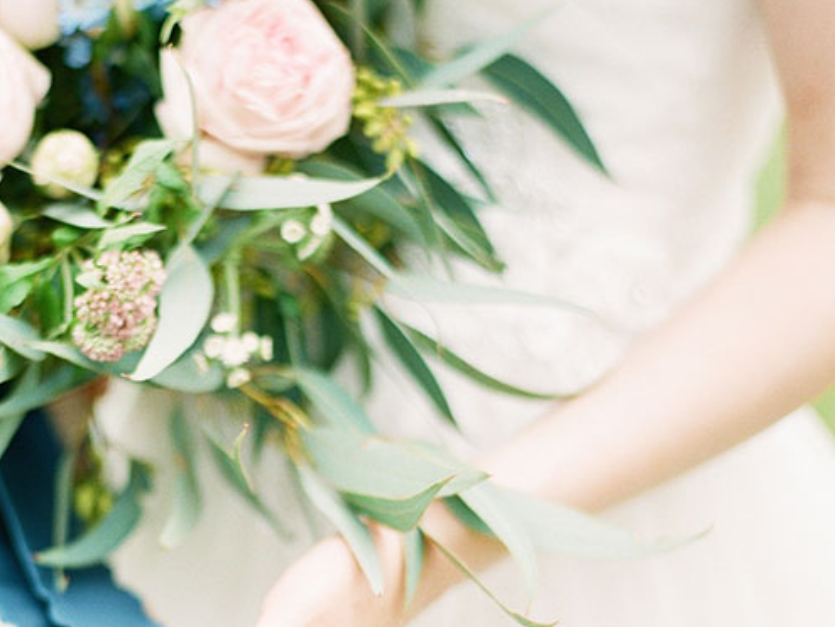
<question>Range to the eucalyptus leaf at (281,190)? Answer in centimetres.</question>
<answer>91.4</answer>
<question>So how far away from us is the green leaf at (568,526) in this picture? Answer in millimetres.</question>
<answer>935</answer>
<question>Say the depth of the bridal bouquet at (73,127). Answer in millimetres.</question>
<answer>988</answer>
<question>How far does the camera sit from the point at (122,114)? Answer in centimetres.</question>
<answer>98.5</answer>
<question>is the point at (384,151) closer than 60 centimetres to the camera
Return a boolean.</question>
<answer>false</answer>
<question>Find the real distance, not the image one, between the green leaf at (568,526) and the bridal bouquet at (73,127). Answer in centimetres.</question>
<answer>24.5</answer>
